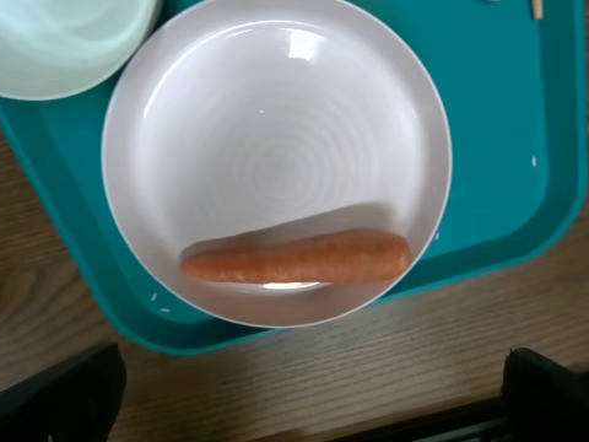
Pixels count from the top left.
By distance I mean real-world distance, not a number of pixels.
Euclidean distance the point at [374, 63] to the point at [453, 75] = 0.05 metres.
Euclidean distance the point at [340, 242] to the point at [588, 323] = 0.21 metres.
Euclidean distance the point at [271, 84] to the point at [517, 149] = 0.15 metres.
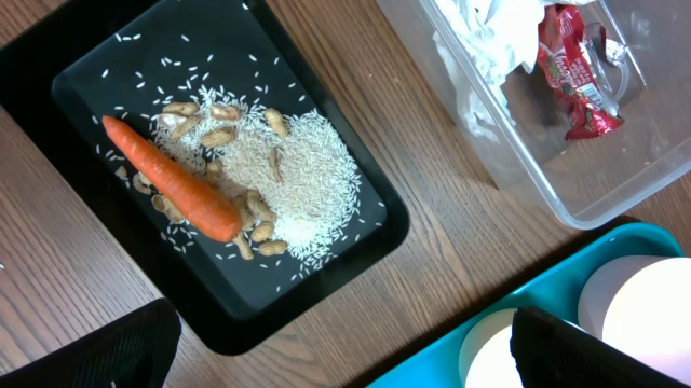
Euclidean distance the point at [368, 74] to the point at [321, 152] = 0.07 metres.
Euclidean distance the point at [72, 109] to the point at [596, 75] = 0.43 metres.
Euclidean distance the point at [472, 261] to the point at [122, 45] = 0.34 metres.
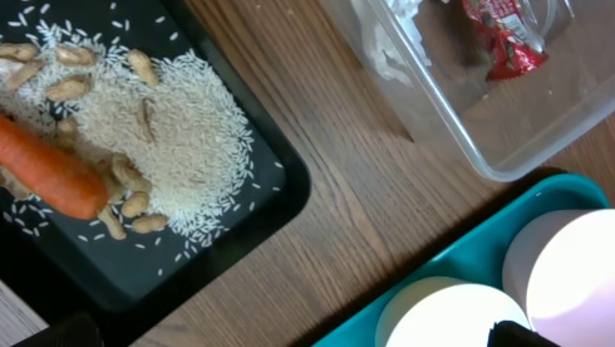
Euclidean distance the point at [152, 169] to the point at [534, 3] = 0.30 metres.
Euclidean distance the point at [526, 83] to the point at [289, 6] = 0.19 metres.
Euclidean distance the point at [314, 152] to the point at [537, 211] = 0.19 metres.
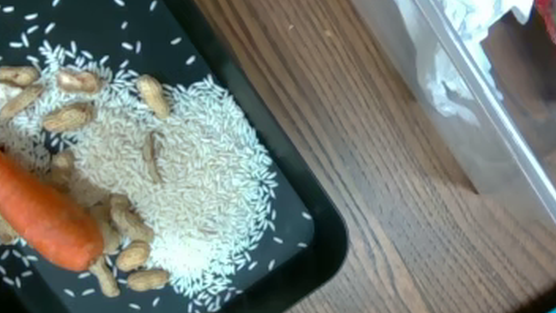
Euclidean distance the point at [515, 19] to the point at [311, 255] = 0.18 metres.
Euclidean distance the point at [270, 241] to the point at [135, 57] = 0.13 metres.
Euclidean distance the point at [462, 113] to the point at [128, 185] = 0.19 metres.
